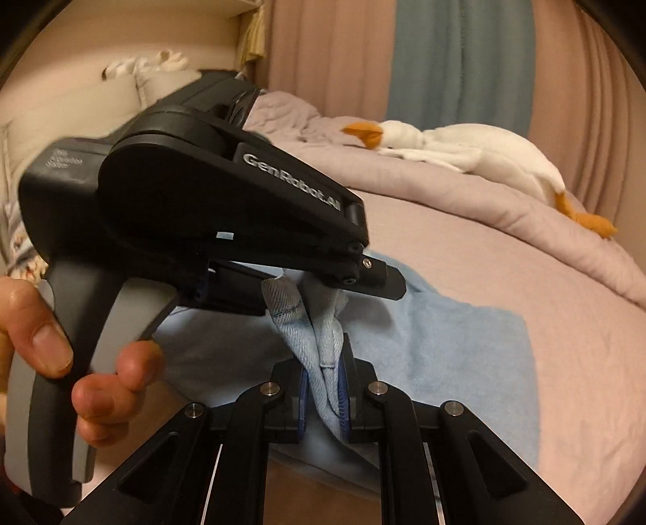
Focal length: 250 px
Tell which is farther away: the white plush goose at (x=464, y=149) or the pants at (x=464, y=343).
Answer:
The white plush goose.
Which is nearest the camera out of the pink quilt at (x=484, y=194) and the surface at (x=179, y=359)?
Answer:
The surface at (x=179, y=359).
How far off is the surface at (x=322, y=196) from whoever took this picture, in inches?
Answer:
Roughly 3.1 inches.
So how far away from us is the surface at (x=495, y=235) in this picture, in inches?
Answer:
Roughly 15.2 inches.
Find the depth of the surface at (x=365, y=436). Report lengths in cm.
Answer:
Roughly 6.6 centimeters.
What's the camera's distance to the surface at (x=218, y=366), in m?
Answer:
Roughly 0.146 meters.
